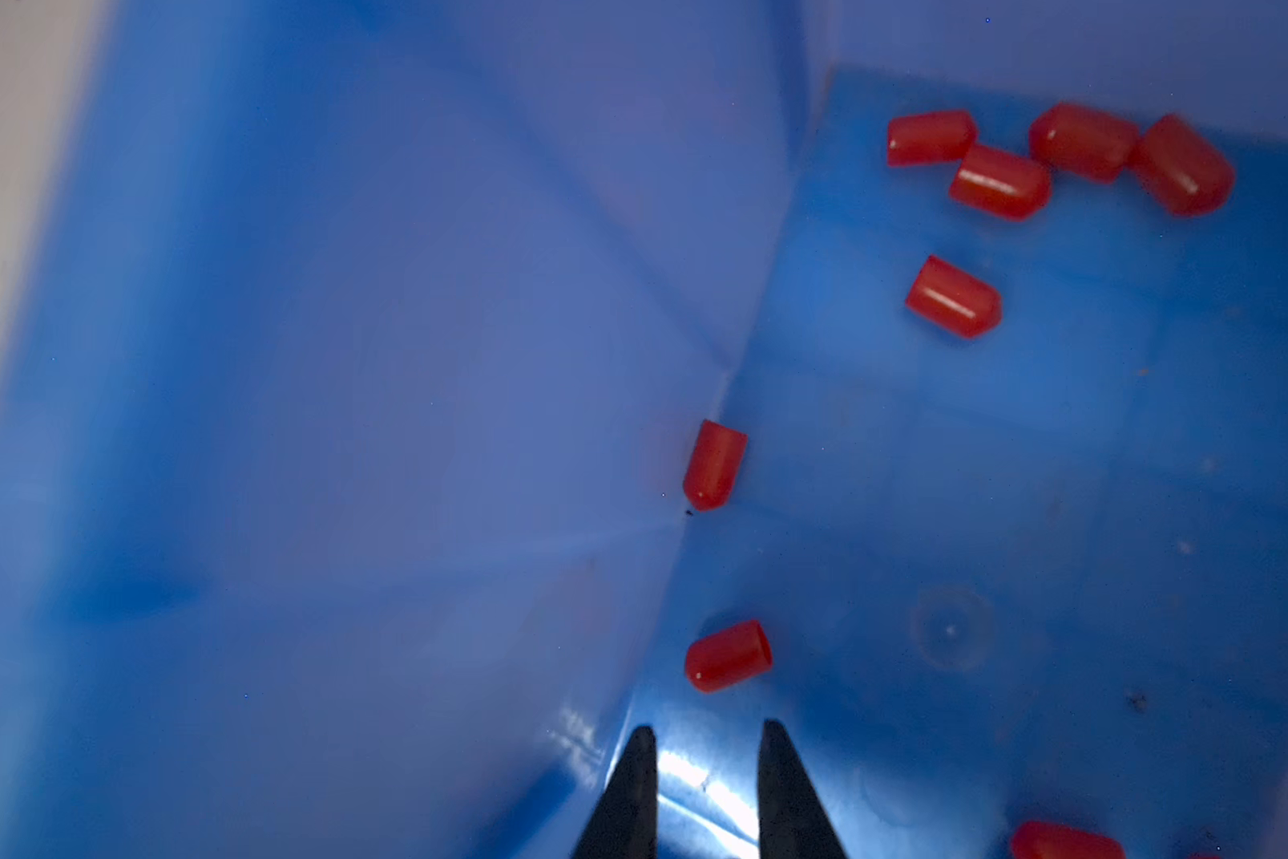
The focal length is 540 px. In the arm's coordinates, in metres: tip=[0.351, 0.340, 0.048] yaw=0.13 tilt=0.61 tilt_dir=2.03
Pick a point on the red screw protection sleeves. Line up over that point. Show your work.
Red screw protection sleeves: pixel (730, 656)
Where the gripper would land: (745, 694)
Offset right in the picture ≈ -0.002 m
Offset up in the picture ≈ 0.009 m
Picture right, in the arm's axes = (cos(yaw), sin(yaw)) = (cos(0.13), sin(0.13)) = (0.992, 0.130)
Picture up, in the arm's axes = (-sin(yaw), cos(yaw)) = (-0.130, 0.992)
Move = offset right * picture right + offset up * picture up = -0.002 * (0.992, 0.130) + 0.009 * (-0.130, 0.992) = (-0.003, 0.009) m
New position = tip + move = (0.351, 0.340) + (-0.003, 0.009) = (0.348, 0.349) m
Distance to move = sqrt((-0.003)^2 + 0.009^2) = 0.009 m
Lined up already (within 0.02 m)? 0.009 < 0.02, so yes
